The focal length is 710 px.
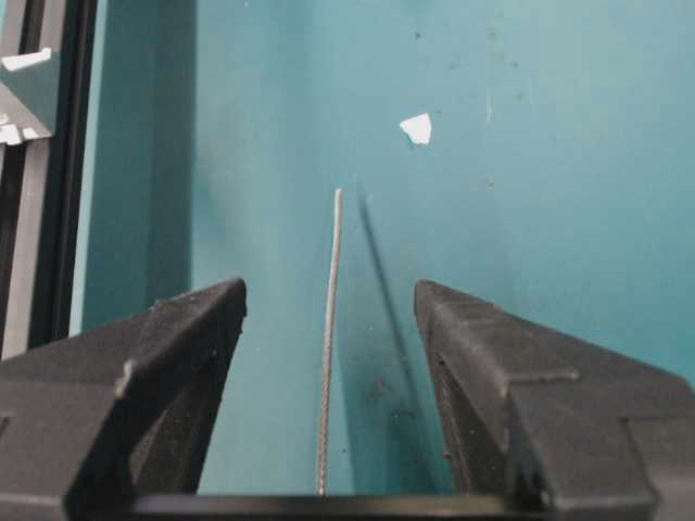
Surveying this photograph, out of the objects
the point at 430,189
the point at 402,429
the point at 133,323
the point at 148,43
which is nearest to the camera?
the point at 133,323

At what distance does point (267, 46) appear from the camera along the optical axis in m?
0.24

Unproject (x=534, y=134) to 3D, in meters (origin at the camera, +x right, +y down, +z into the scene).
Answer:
(0.059, -0.042, 0.218)

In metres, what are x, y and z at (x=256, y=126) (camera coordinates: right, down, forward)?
(-0.028, -0.047, 0.229)

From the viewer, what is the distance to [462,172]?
21.6cm

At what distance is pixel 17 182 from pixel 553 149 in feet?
0.51

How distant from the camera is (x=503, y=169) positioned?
21.4cm

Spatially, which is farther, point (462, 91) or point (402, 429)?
point (462, 91)

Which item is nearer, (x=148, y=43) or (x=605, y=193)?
(x=605, y=193)

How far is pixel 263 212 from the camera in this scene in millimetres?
218

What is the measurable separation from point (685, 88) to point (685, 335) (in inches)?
3.16

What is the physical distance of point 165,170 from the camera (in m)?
0.23

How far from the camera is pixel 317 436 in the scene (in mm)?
192

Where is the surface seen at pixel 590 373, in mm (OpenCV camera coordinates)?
(30, 13, 86)

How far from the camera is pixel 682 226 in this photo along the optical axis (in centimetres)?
20.2

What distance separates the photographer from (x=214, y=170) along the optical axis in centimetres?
22.5

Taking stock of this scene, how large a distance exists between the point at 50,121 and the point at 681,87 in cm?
18.6

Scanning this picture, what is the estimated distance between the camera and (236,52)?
9.49 inches

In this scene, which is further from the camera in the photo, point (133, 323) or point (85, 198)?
point (85, 198)

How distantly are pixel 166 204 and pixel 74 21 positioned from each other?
62mm

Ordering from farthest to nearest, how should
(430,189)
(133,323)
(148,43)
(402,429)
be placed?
(148,43)
(430,189)
(402,429)
(133,323)

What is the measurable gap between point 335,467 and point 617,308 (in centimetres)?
8.9

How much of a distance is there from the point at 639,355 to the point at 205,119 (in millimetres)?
150
